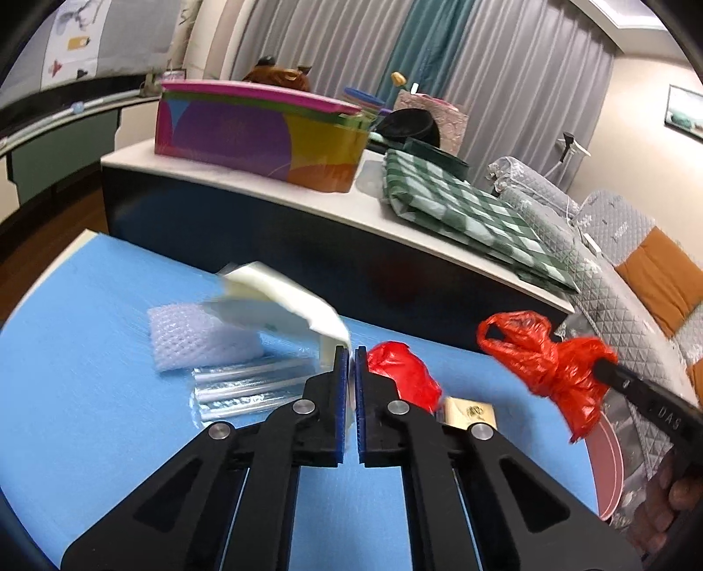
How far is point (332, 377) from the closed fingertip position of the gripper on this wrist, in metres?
0.04

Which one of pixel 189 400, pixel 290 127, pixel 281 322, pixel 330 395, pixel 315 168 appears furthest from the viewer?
pixel 315 168

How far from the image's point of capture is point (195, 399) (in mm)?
157

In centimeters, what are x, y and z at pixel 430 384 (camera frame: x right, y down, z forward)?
(6.4, 8.1, 20.5)

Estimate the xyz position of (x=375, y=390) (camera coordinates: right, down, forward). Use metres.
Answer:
(0.008, 0.036, 0.088)

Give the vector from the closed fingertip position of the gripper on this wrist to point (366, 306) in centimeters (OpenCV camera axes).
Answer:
(1.4, -1.5, 12.9)

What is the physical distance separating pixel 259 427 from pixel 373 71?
2.08 meters

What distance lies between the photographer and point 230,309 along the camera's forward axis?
141 millimetres

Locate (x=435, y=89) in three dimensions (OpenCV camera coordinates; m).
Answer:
(0.582, -1.376, 1.456)

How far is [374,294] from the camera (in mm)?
251

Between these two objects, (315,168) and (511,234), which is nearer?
(315,168)

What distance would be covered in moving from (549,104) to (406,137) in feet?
6.54

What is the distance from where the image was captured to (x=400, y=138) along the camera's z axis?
0.53 m

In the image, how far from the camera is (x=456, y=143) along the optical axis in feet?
2.13

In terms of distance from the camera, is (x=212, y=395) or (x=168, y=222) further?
(x=168, y=222)

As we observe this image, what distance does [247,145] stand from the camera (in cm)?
21.1

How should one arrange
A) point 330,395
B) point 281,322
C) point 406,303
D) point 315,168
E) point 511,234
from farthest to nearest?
point 511,234
point 406,303
point 315,168
point 281,322
point 330,395

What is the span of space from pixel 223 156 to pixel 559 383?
361 millimetres

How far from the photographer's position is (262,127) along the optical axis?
20.0cm

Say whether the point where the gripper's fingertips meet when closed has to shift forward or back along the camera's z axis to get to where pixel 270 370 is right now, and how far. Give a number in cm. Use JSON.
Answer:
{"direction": "forward", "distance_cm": 5.6}

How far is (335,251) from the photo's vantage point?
0.750 ft

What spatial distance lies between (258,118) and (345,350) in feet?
0.68

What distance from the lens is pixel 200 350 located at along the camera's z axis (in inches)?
6.54

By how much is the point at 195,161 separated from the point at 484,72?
2.12m

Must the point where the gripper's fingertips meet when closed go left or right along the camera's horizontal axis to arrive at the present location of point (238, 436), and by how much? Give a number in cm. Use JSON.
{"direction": "left", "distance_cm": 3.1}

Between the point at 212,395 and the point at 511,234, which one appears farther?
the point at 511,234

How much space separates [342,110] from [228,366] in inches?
8.80
